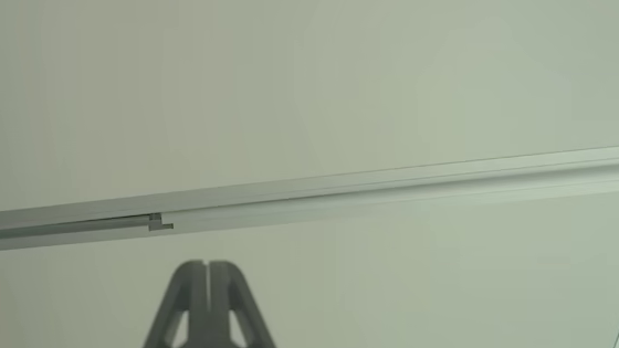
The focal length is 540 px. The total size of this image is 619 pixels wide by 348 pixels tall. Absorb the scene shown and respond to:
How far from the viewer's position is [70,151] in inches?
25.98

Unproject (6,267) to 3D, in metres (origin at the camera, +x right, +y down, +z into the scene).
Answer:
(-0.427, 0.129, 0.697)

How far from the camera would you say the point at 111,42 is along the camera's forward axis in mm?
625

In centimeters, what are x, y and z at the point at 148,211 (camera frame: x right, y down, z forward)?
(-22.1, 4.9, 72.2)

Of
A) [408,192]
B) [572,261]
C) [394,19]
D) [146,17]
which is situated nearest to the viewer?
[146,17]

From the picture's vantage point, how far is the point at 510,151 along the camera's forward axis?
0.827 meters

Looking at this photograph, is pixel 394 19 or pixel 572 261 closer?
pixel 394 19

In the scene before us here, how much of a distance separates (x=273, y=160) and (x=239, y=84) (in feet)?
0.378

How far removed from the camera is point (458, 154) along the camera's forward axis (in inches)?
31.80

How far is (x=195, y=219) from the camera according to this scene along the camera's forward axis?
743mm

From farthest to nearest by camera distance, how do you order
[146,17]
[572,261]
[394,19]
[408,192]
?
[572,261] > [408,192] > [394,19] > [146,17]

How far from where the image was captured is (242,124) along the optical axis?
2.326 ft

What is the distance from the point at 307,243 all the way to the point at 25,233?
404mm

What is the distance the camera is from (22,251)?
0.699 meters

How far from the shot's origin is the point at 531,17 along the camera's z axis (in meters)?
0.755

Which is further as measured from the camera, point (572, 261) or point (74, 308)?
point (572, 261)

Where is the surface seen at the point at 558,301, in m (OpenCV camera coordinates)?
(0.407, 0.211, 0.938)

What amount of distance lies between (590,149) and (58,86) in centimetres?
74.5

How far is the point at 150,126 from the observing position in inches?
26.64

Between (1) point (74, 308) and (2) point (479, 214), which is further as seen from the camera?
(2) point (479, 214)

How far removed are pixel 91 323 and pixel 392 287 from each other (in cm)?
47.1

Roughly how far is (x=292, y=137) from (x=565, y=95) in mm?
381

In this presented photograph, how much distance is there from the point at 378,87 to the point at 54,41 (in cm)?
40.7
